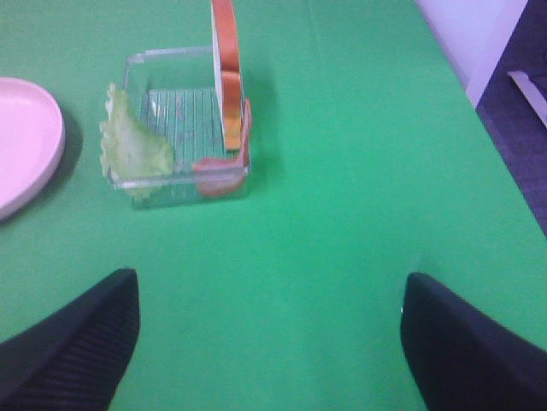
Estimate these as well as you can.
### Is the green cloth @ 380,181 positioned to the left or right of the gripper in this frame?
right

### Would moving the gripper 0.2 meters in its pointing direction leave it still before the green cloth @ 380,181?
yes

